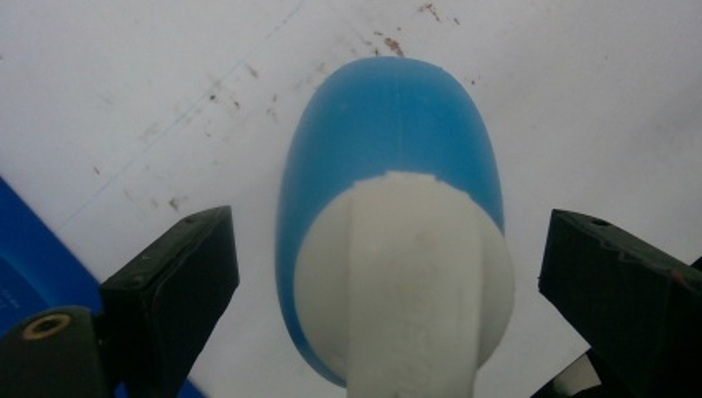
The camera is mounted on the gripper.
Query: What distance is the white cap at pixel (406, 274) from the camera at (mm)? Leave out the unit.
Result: 46
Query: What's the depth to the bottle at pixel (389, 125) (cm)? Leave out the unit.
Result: 7.2
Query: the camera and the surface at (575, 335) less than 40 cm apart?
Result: yes
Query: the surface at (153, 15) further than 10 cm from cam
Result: yes
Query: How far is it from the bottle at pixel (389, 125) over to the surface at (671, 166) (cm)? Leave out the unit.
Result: 26.0
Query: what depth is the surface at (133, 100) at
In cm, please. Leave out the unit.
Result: 24.0
